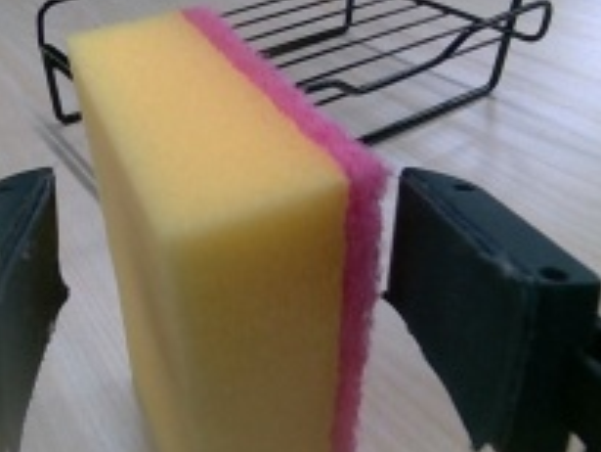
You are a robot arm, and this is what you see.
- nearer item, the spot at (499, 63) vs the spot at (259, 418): The spot at (259, 418)
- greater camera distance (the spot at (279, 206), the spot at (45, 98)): The spot at (45, 98)
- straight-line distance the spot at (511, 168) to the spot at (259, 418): 0.229 m
